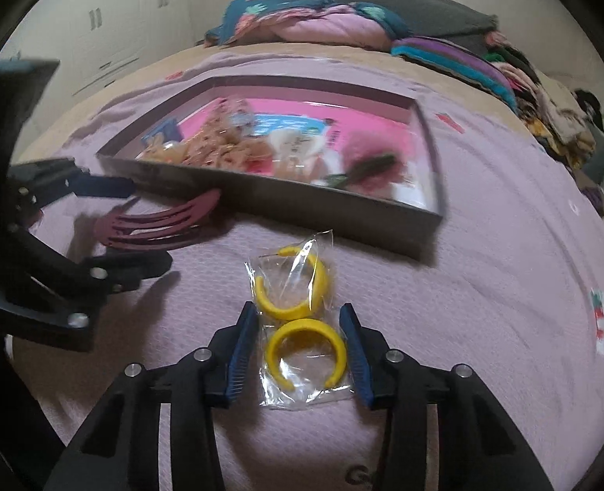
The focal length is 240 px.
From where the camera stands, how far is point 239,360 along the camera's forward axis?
0.08 meters

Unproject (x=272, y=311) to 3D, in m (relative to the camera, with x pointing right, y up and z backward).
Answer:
(-0.014, -0.031, -0.111)

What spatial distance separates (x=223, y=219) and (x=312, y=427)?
13.3cm

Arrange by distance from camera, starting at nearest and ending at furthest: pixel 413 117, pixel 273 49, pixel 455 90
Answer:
pixel 413 117
pixel 455 90
pixel 273 49

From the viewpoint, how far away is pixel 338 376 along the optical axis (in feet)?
0.32

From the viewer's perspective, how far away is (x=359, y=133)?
0.13 meters

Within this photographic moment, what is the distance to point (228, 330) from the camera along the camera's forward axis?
0.306ft

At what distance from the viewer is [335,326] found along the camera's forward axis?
0.11 m

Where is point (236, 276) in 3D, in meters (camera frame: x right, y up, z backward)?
(-0.037, -0.017, -0.130)

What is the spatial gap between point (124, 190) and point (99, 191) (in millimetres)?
23

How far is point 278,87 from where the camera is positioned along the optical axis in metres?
0.28

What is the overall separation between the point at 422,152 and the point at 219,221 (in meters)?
0.19

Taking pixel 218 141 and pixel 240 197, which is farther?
pixel 218 141

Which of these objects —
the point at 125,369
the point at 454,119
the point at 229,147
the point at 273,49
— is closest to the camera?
the point at 125,369

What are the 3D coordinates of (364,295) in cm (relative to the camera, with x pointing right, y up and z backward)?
(3.4, -2.7, -12.5)

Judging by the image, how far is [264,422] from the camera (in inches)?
3.43

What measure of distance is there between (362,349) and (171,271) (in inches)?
4.54

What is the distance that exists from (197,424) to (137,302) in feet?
0.34

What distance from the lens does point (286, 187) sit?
0.13 m

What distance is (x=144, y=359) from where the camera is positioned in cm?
9.9

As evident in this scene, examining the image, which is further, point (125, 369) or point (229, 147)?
point (229, 147)

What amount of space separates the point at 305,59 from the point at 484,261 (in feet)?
1.93

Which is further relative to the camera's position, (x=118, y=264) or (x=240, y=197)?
(x=240, y=197)
